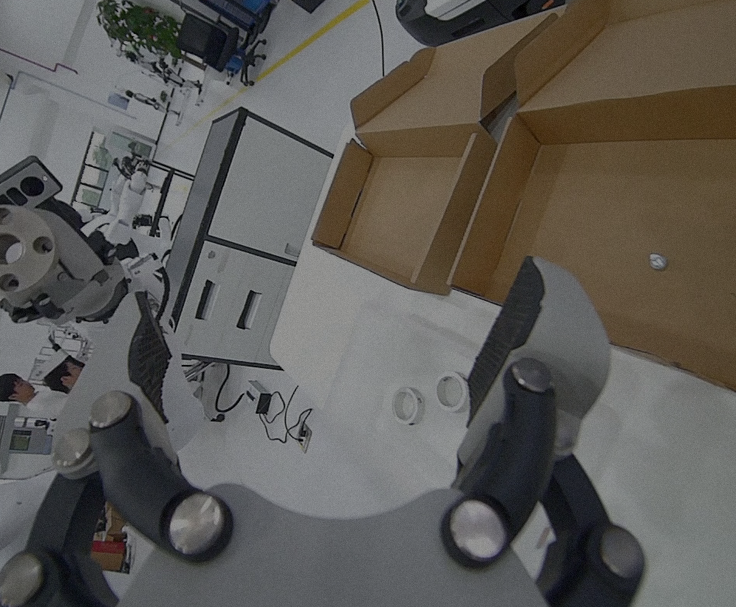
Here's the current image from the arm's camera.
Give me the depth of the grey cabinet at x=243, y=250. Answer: 1.047 metres
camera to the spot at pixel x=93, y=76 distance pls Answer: 4.698 metres
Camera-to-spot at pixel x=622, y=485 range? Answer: 0.335 metres
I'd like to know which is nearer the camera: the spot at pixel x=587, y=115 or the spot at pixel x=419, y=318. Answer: the spot at pixel x=587, y=115
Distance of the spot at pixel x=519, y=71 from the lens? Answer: 0.403 metres
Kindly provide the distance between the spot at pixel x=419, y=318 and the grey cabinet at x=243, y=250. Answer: 0.681 metres
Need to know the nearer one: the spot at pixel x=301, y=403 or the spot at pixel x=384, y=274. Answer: the spot at pixel x=384, y=274
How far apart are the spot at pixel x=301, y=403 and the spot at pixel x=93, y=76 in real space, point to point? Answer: 5.819 metres
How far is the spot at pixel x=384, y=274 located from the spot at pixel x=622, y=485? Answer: 0.362 metres
